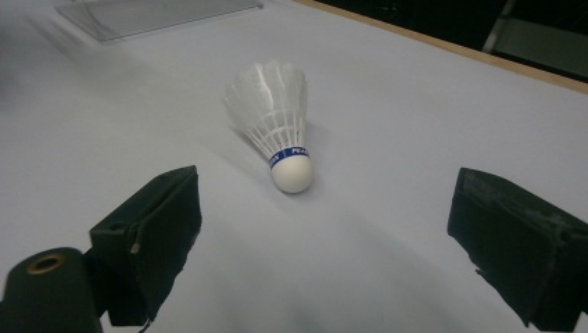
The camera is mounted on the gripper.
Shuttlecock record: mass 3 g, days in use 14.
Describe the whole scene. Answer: A shuttlecock rests on a plain, light-coloured surface, its rounded base pointing towards the camera. Two dark gripper fingers reach in from the lower left and right. A clear, flat-looking item sits at the upper left, and a light brown edge runs along the top right with a dark area beyond it.
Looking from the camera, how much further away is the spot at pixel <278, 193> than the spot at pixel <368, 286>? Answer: 4.2 cm.
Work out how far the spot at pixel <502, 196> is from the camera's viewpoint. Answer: 7.4 cm.
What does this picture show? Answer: A white shuttlecock with a blue band lies on a pale surface, with dark gripper fingers on either side of the view.
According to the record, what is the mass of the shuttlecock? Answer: 3 g
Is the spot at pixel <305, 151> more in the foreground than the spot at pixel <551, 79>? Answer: Yes.
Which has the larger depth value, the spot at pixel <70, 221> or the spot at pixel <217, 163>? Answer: The spot at pixel <217, 163>.
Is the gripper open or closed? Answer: It is open.
